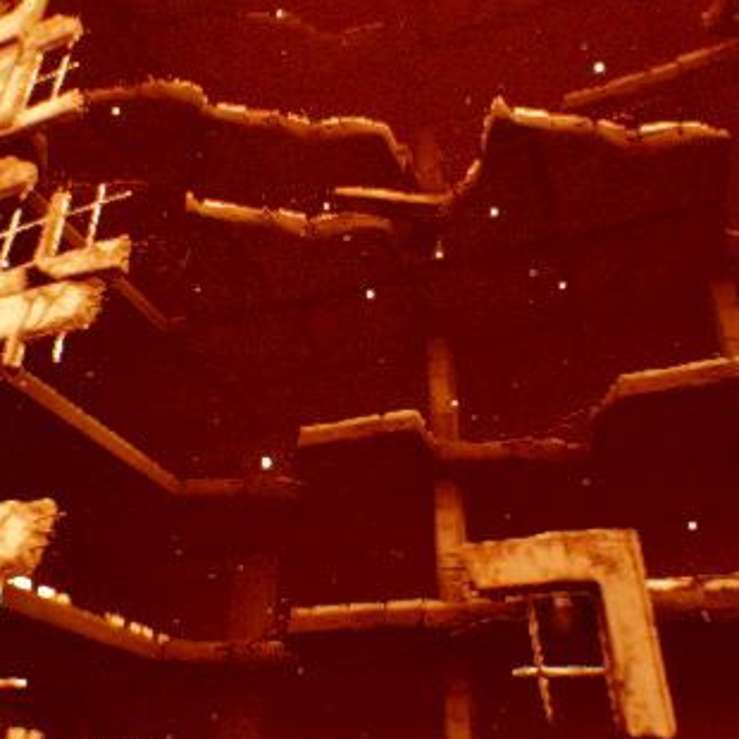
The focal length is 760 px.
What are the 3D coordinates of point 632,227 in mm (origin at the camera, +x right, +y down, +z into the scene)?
(4125, -2247, 12647)

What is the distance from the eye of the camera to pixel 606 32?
16.4 metres

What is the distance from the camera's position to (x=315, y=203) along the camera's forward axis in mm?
16250

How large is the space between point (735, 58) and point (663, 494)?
7.58 meters

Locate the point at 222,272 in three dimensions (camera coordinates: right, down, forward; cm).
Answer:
(-267, -170, 1342)

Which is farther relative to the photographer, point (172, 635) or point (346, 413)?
point (172, 635)

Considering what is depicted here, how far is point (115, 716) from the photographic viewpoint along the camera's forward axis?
60.2 feet

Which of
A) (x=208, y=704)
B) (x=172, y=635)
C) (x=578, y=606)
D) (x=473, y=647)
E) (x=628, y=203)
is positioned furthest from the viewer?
(x=172, y=635)

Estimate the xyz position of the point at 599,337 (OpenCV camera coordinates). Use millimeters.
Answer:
(4373, -604, 15303)

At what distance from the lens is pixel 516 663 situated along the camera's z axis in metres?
12.3

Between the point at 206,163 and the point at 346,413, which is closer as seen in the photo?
the point at 206,163

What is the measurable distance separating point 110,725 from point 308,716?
494cm

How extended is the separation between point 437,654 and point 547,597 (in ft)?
16.9

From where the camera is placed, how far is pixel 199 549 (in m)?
17.1

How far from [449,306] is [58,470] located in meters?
7.76

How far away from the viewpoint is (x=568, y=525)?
15.5 meters

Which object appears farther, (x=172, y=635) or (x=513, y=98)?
(x=172, y=635)

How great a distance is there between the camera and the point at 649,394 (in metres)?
11.2

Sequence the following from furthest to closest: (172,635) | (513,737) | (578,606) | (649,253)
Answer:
(172,635)
(513,737)
(649,253)
(578,606)

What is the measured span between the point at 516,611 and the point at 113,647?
6991mm

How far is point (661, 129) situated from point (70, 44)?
909cm

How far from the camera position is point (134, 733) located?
19121mm

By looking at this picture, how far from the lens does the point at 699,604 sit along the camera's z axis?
764 cm
